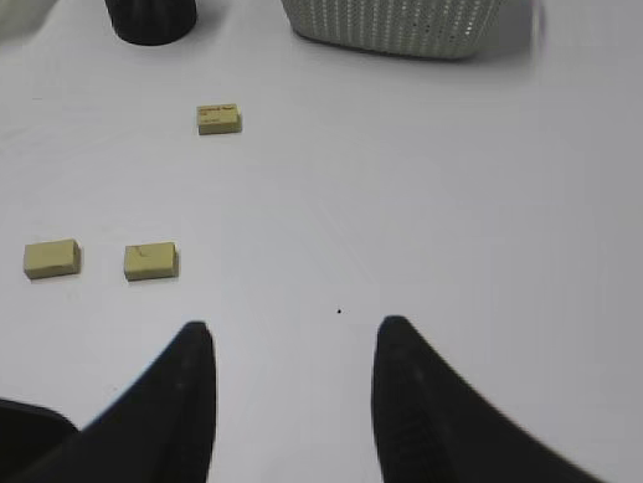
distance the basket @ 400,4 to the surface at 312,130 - 11.7 cm
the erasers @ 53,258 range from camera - 37.9 cm
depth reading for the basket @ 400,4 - 46.8 cm
